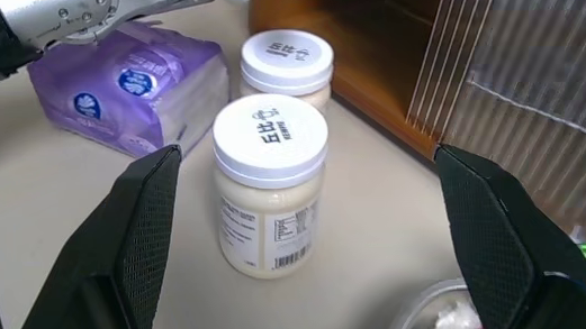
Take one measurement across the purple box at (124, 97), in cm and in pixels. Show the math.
Actual size ~ 9.2 cm
Opposite edges: (110, 146), (145, 25)
Size in the image = sqrt((145 - 110)**2 + (146 - 25)**2) = 126 px
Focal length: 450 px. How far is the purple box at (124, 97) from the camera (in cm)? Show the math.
Distance = focal length * actual size / size in the image = 450 * 9.2 / 126 = 32.9 cm
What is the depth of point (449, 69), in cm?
28.5
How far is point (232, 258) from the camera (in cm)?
25.3
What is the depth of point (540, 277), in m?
0.067
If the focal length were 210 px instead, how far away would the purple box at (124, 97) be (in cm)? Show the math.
Distance = focal length * actual size / size in the image = 210 * 9.2 / 126 = 15.3 cm
